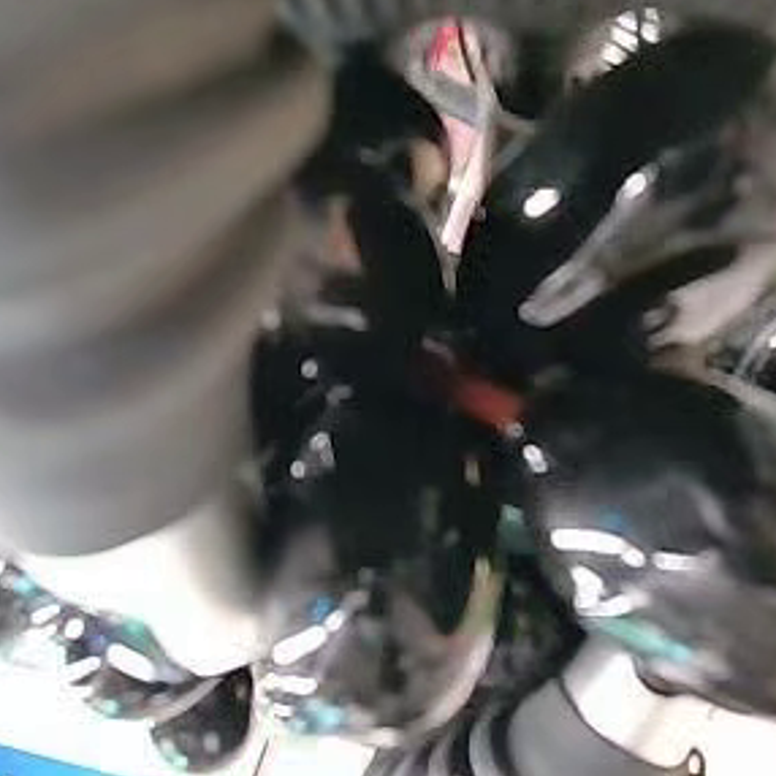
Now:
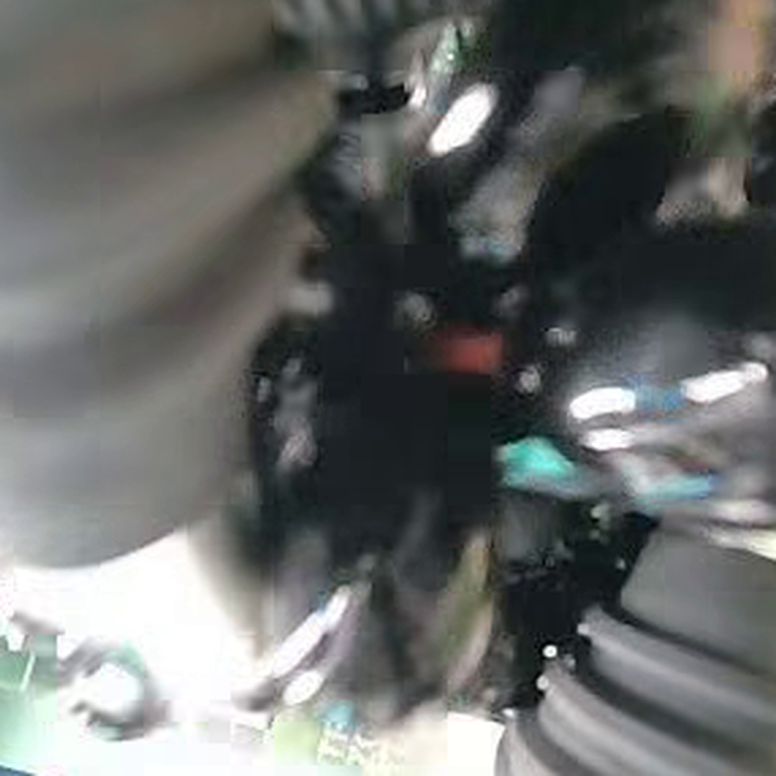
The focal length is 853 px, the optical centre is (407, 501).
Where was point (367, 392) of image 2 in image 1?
moved
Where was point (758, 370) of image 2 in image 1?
moved
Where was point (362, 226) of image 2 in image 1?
moved
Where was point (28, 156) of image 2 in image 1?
on the gripper
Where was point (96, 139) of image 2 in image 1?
on the gripper
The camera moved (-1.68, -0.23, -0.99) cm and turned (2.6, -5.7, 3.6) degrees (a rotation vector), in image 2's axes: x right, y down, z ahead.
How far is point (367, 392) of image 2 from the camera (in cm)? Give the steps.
Match in image 1: it moved, so can't triangulate
Depth by eye ≈ 8.1 cm
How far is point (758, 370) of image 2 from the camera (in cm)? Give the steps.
Match in image 1: it moved, so can't triangulate
Depth by eye ≈ 7.2 cm
